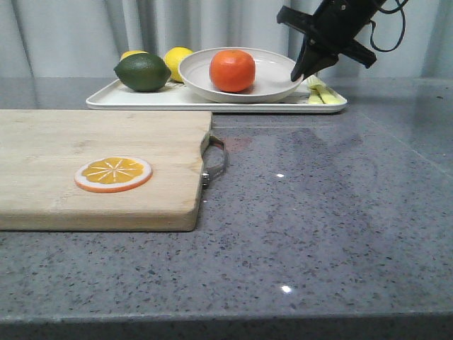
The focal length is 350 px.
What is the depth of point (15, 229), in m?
0.23
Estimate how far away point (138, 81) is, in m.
0.58
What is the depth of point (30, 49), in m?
0.74
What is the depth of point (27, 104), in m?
0.76
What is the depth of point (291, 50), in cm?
78.0
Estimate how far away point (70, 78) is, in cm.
76.0
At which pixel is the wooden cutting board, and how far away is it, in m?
(115, 185), 0.247 m
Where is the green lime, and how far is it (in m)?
(136, 73), 0.572 m
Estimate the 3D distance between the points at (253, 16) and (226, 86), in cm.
31.0
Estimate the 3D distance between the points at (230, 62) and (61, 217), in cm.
34.5
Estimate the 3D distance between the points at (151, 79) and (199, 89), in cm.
13.0
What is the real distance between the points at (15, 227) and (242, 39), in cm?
66.1
